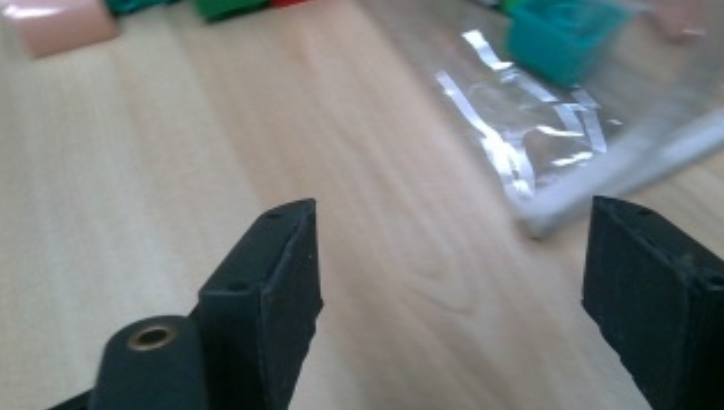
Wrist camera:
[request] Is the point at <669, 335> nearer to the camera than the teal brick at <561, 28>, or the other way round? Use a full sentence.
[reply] Between the teal brick at <561, 28> and the point at <669, 335>, the one more in the foreground is the point at <669, 335>.
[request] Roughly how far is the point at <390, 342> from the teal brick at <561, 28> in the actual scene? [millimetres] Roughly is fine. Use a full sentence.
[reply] The 3D distance between the point at <390, 342> and the teal brick at <561, 28> comes to 126 mm.
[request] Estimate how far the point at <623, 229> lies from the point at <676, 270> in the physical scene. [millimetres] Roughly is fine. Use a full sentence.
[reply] Measured in 3D, the distance from the point at <676, 270> to the point at <623, 229> is 15 mm.
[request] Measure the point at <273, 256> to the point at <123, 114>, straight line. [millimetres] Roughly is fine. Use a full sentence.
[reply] A straight line from the point at <273, 256> to the point at <123, 114> would be 140 mm long.
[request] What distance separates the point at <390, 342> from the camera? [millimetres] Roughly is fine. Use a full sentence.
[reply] The distance from the camera to the point at <390, 342> comes out to 135 mm.
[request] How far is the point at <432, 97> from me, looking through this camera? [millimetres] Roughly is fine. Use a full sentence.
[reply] Seen from the camera, the point at <432, 97> lies at a depth of 184 mm.
